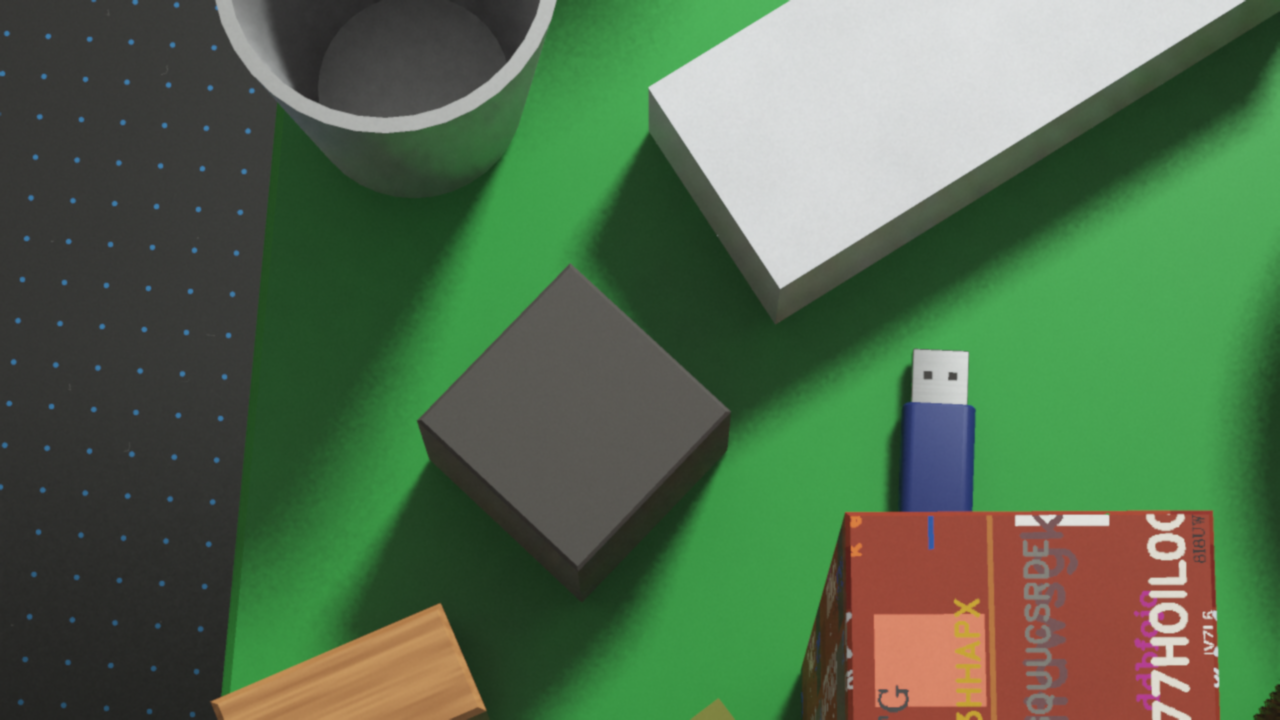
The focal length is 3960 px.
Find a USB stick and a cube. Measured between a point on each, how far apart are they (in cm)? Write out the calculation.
USB stick: at (937, 435), depth ≈ 83.6 cm
Cube: at (575, 432), depth ≈ 80.0 cm
Offset across the image ≈ 7.6 cm
Depth offset = 83.6 - 80.0 = 3.6 cm
Straight-line distance = sqrt(offset across the image^2 + depth offset^2) = sqrt(7.6^2 + 3.6^2) = 8.4 cm
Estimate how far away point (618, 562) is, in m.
0.84
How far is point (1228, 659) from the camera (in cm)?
83.5
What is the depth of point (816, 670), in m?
0.75
